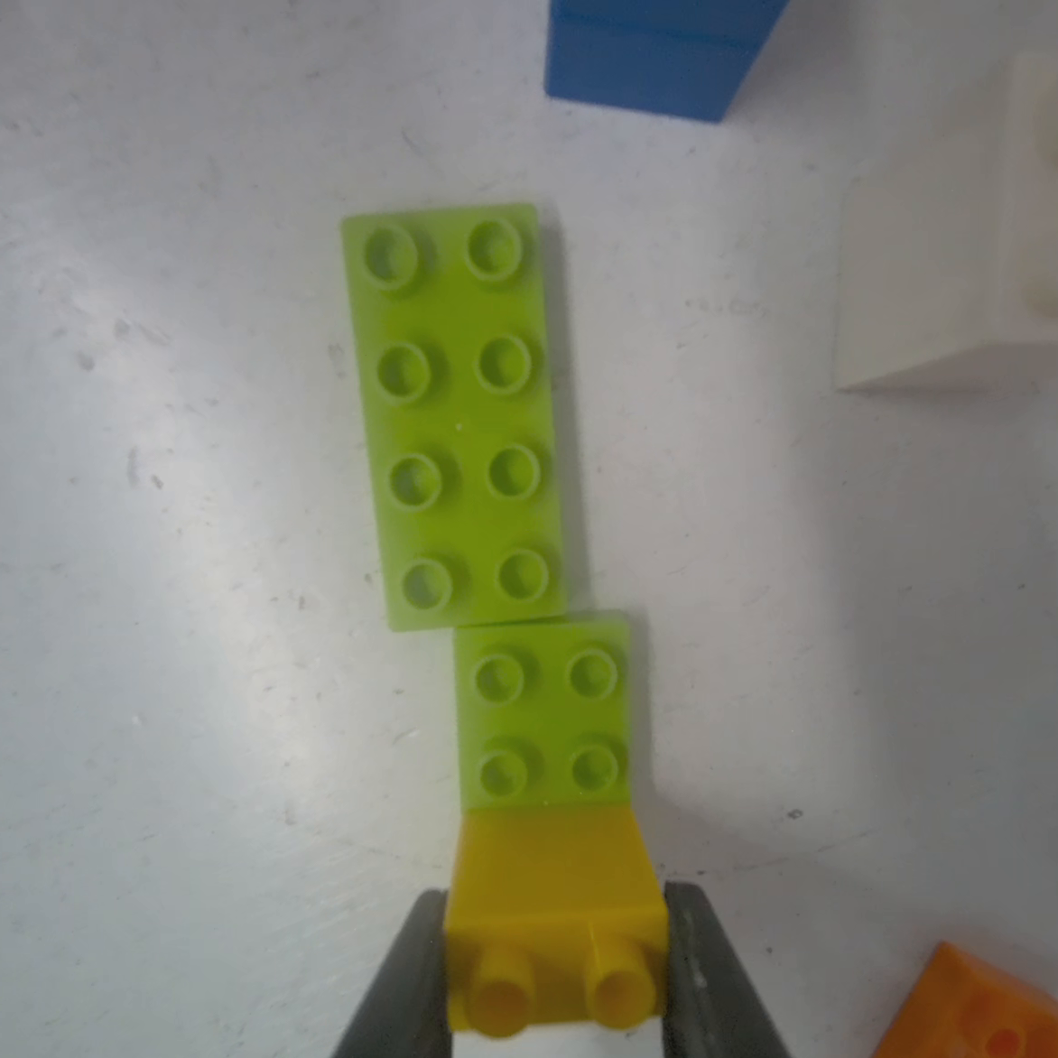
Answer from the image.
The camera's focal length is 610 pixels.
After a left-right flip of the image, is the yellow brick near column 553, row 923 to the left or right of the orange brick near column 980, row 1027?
Right.

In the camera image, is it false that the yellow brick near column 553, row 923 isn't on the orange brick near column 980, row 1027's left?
Yes.

